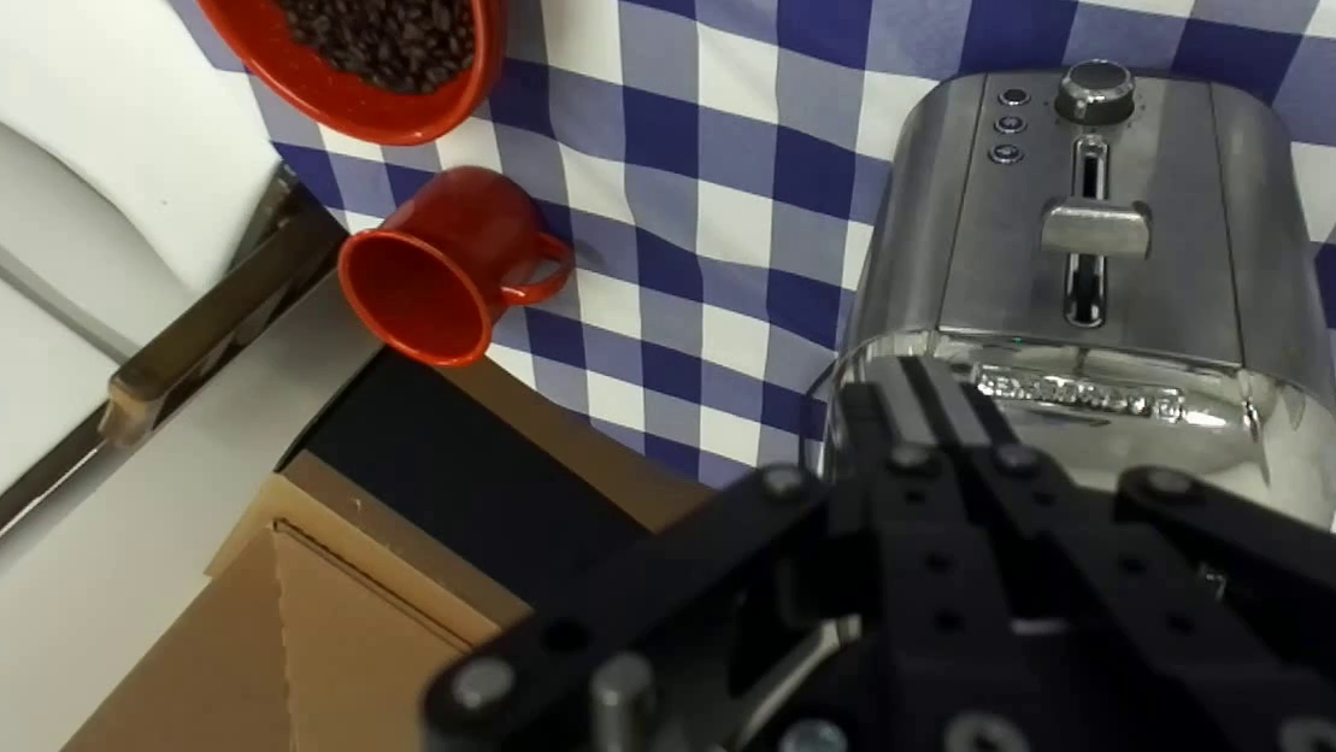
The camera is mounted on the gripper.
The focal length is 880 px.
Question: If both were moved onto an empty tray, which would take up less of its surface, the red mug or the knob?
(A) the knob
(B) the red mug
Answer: A

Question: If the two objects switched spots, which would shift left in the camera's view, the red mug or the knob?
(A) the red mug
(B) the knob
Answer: B

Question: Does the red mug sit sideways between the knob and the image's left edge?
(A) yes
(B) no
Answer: A

